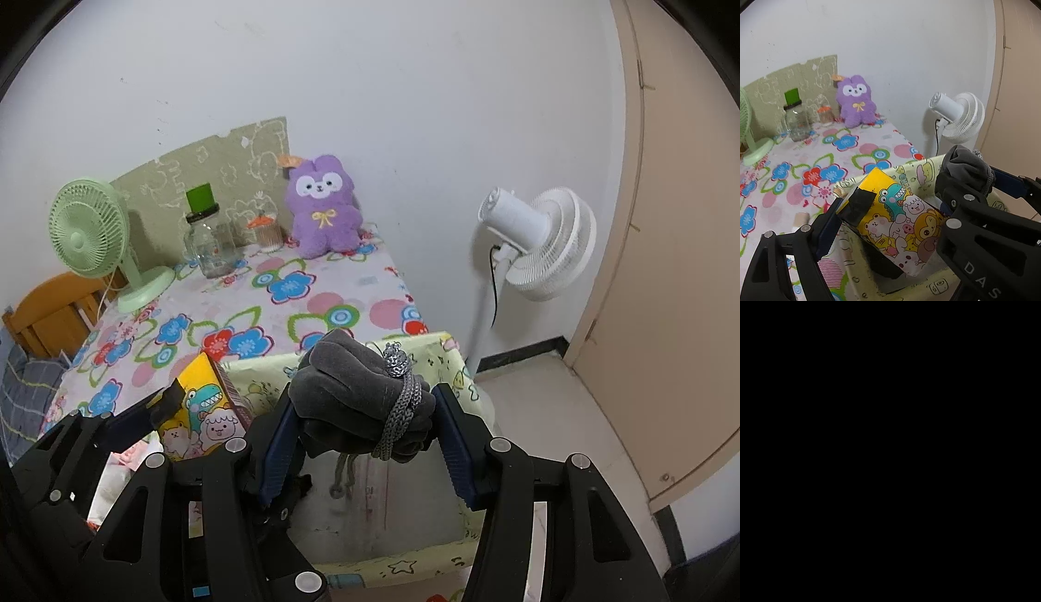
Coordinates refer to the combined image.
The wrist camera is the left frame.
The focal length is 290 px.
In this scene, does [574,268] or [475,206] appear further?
[475,206]

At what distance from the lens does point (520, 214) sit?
512 millimetres

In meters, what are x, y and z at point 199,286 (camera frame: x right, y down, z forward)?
(-0.339, -0.064, 0.503)

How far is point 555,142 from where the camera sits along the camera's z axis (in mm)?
563

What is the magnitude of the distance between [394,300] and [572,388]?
3.709 ft

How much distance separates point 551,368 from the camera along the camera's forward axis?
3.689ft

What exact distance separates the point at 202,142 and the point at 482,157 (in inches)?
25.86

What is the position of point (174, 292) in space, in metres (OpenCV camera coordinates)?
(-0.407, -0.053, 0.502)

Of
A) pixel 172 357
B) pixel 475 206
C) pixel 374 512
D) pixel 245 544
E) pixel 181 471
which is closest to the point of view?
pixel 245 544

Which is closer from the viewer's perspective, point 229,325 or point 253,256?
point 229,325

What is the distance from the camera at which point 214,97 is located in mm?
403

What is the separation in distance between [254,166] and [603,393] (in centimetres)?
147.1

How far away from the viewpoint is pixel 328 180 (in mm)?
506

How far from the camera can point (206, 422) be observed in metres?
0.103

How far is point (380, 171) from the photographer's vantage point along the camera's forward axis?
1.919 ft

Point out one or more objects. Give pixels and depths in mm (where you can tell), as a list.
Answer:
- grey cord (401, 417)
- purple plush (324, 209): 497 mm
- grey rolled cloth (356, 394): 97 mm
- pale-yellow fabric bin (417, 563)

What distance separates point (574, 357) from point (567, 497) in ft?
4.464

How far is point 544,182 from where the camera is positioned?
641mm
